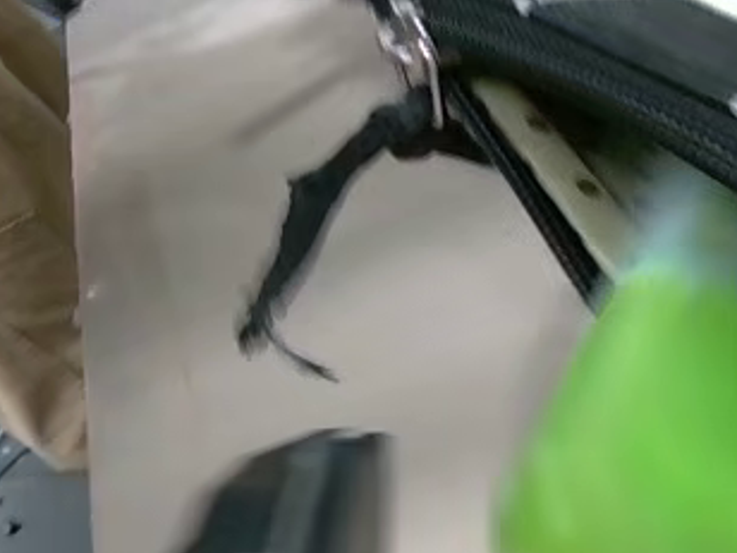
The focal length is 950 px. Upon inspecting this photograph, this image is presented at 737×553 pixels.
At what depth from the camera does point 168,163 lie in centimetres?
33.6

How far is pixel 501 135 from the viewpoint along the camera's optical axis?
130 millimetres

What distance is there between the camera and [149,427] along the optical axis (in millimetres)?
259

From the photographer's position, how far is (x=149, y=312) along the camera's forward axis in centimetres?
29.0

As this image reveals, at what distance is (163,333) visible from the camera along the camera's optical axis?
11.10 inches

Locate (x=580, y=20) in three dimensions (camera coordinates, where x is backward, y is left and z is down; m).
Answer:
(-0.126, -0.028, -0.034)

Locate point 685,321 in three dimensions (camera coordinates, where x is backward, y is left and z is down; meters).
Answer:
(-0.092, -0.031, 0.004)

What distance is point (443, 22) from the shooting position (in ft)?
0.462

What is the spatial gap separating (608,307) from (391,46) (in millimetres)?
65

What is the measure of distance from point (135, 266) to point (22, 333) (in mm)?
598

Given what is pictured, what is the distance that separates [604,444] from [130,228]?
0.826 ft

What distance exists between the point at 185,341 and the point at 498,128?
16.8 cm

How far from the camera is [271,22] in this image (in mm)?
367

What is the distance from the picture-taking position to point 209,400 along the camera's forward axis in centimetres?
26.0

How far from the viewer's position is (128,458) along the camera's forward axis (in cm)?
25.4

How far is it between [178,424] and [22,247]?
0.615 metres

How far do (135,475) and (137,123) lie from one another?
0.153 metres

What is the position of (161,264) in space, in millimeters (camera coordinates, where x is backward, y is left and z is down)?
(-303, 63, -3)
